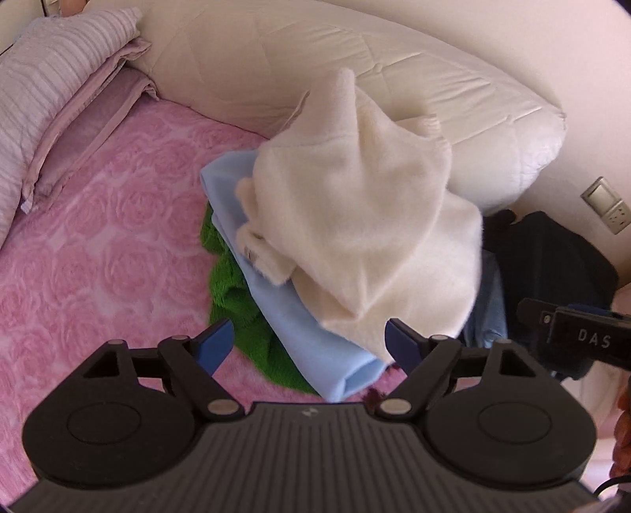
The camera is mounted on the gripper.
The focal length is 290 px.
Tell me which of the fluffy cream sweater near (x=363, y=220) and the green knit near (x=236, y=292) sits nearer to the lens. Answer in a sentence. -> The fluffy cream sweater is closest.
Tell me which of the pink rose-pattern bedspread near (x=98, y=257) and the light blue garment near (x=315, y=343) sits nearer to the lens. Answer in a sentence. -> The light blue garment is closest.
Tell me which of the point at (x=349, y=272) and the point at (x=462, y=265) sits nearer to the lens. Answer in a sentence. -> The point at (x=349, y=272) is closest.
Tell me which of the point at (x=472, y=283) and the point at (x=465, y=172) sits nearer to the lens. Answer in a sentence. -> The point at (x=472, y=283) is closest.
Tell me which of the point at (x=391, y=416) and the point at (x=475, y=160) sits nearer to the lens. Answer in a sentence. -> The point at (x=391, y=416) is closest.
